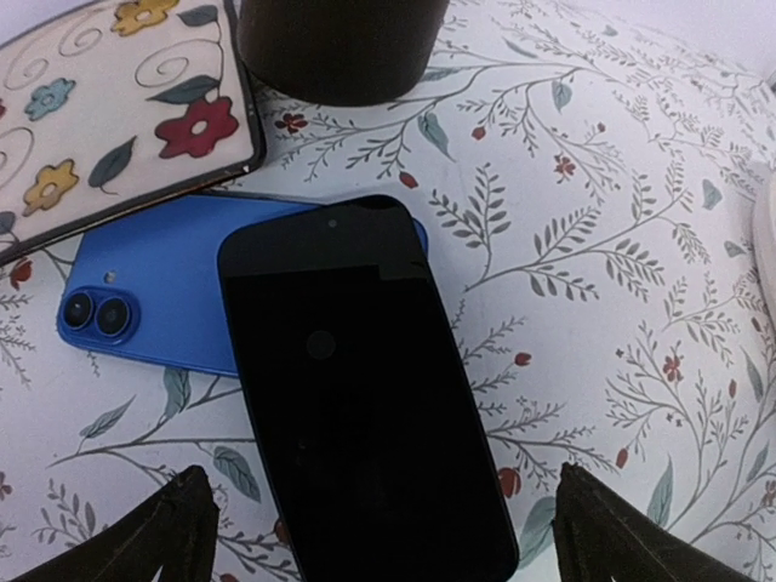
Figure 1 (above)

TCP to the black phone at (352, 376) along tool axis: 1.7 inches
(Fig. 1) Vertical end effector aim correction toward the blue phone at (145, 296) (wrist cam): up
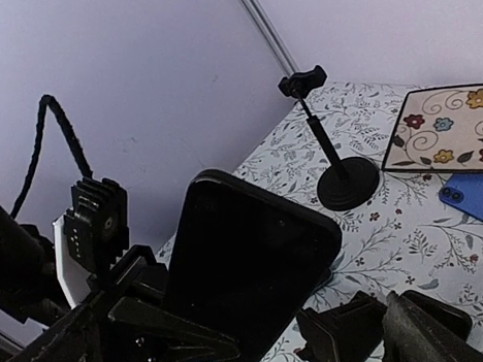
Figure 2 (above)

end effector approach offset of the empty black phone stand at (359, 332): 6.4 inches
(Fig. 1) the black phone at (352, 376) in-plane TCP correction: left: 0.4 inches, then up: 0.2 inches
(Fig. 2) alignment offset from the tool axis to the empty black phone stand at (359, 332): right: 5.6 inches, then down: 10.3 inches
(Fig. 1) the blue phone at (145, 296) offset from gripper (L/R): left: 3.6 inches
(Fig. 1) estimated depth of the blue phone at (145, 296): 5.5 inches
